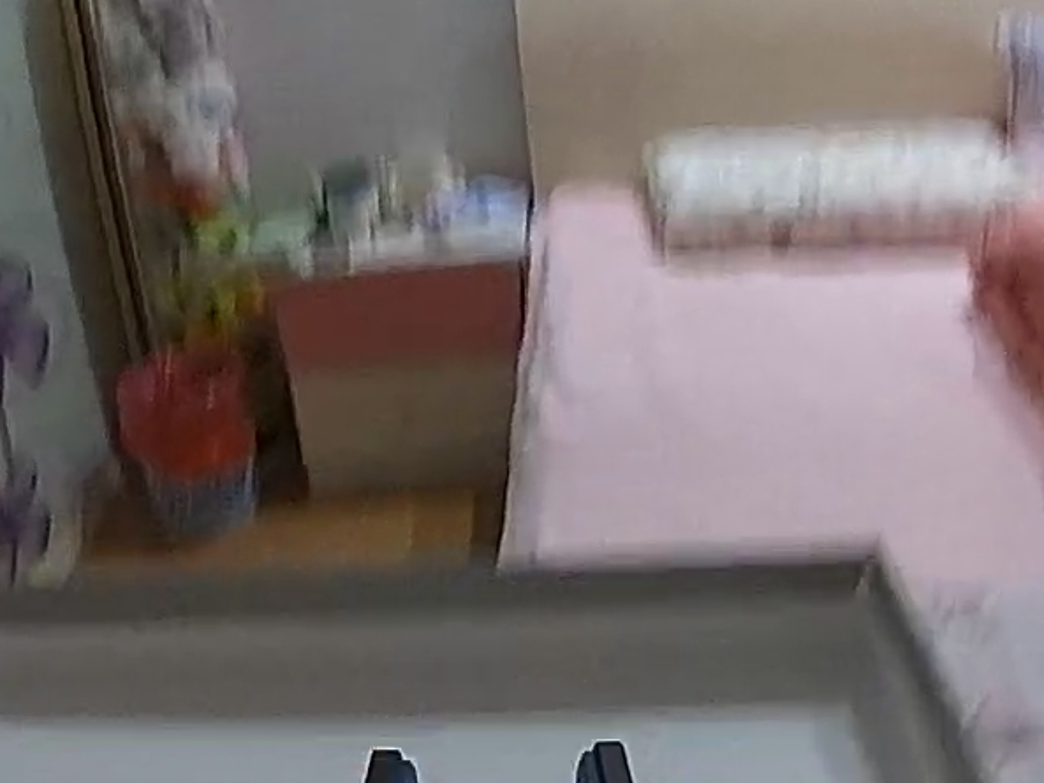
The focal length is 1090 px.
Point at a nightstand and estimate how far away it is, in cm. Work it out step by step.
Location: (397, 354)
Endpoints: (397, 262), (407, 487)
Size in pixels = sqrt((407 - 397)^2 + (487 - 262)^2) = 225 px
Real size ≈ 42.6 cm
Distance = focal length * real size / size in pixels = 1090 * 42.6 / 225 = 206.4 cm
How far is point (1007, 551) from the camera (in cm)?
89.9
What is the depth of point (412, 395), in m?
1.96
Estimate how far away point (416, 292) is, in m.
1.87
